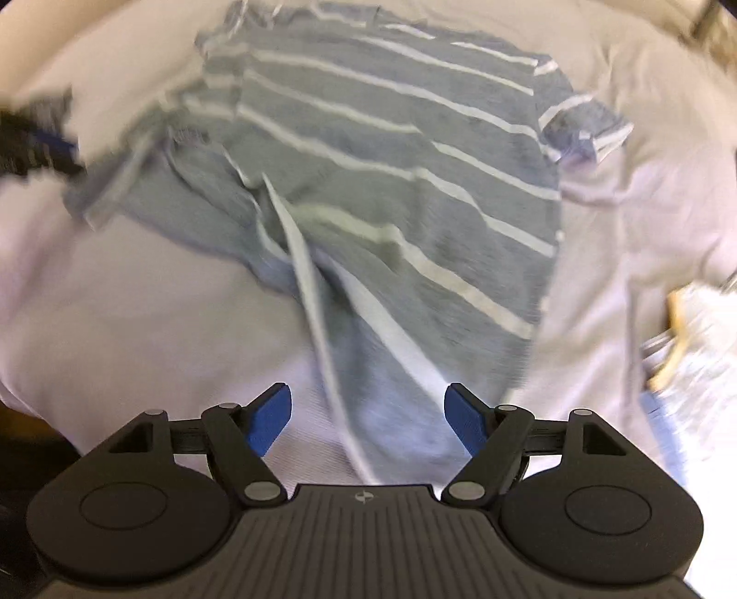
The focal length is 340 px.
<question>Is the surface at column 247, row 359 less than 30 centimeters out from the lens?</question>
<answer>yes</answer>
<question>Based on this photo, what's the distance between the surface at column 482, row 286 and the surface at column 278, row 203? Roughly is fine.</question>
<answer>15 centimeters</answer>
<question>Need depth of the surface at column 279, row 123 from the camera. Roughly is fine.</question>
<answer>27 centimeters</answer>
